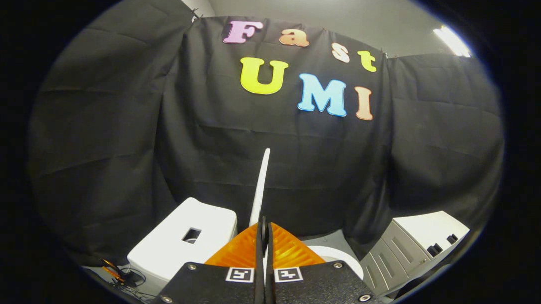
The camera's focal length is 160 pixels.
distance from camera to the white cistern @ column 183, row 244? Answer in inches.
11.3 in
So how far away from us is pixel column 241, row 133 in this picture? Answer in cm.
104.8 cm
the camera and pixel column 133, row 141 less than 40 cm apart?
no
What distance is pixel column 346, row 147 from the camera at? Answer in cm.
114.2 cm
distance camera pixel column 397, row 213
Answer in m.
0.934 m
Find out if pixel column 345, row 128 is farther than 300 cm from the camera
no
